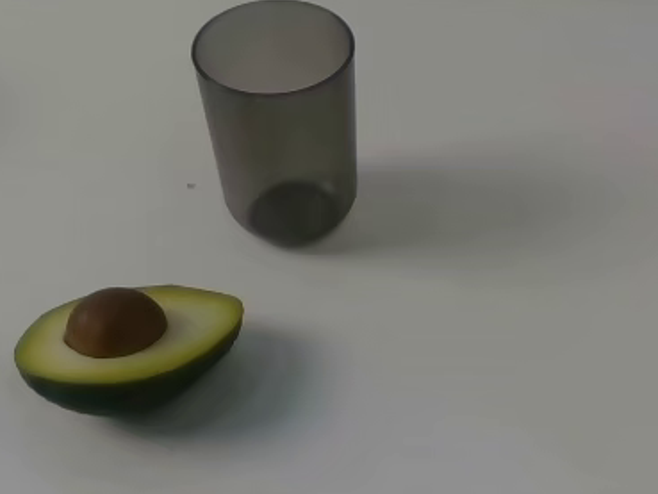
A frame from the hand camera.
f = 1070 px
Tell me the distance from the viewpoint to the spot at pixel [16, 416].
A. 238 mm B. 453 mm
B
Tell me the distance from the viewpoint to the spot at pixel [246, 409].
A. 750 mm B. 448 mm
B
Tell me the distance from the viewpoint to the cup at [275, 118].
A. 811 mm B. 136 mm C. 247 mm D. 448 mm
D
Tell me the distance from the viewpoint to the spot at pixel [173, 255].
A. 1197 mm B. 783 mm C. 335 mm D. 512 mm
D
